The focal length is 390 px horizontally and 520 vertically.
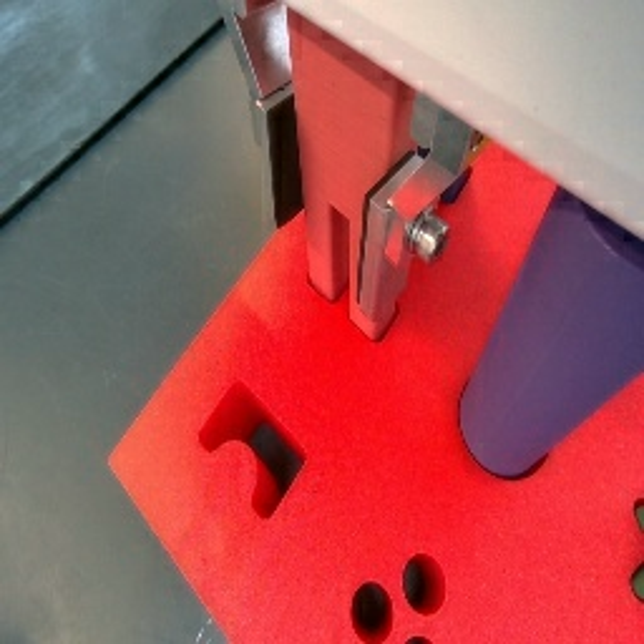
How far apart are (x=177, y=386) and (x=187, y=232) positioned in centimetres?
11.7

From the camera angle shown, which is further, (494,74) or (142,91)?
(142,91)

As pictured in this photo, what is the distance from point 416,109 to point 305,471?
0.352ft

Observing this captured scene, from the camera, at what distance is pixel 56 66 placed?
294 mm

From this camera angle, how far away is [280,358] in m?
0.17

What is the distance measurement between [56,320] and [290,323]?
177 millimetres

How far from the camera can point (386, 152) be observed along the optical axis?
0.11 metres

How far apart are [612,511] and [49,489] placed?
10.65 inches

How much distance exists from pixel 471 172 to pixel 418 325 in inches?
2.87

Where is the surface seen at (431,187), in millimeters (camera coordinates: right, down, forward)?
(33, -28, 110)

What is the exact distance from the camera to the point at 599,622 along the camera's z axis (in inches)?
5.12

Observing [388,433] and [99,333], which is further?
[99,333]

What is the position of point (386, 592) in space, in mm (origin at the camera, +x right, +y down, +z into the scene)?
(26, 74, 141)

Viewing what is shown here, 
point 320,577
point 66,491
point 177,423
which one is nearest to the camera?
point 320,577

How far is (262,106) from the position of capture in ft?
0.43

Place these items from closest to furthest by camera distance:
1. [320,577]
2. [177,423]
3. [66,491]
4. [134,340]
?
[320,577] → [177,423] → [66,491] → [134,340]

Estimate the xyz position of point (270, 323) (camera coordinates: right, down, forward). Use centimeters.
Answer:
(-2.0, 0.0, 18.2)

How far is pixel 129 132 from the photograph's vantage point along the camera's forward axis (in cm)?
31.2

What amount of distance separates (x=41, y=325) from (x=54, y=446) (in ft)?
0.22

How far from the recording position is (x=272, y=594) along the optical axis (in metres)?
0.14

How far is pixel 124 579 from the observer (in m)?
0.20

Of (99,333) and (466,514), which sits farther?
(99,333)

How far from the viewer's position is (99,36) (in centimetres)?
30.4
